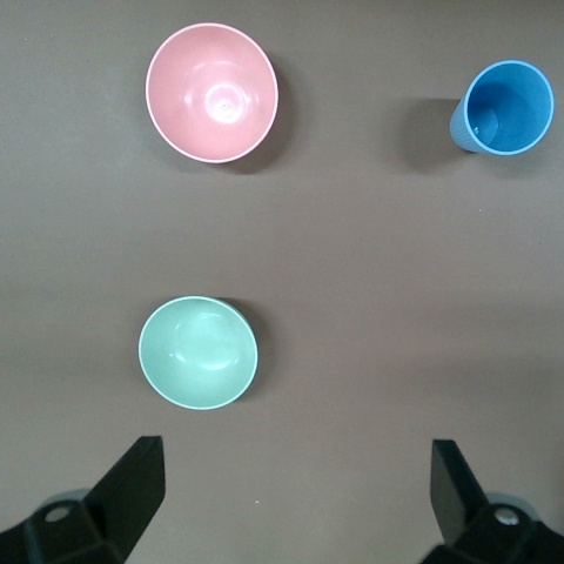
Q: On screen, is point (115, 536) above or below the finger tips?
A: below
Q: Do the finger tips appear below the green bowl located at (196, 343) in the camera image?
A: yes
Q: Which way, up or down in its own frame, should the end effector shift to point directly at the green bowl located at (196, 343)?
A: down
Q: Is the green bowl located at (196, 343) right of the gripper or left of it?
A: left
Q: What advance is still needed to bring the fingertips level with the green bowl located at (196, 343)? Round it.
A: 40 centimeters
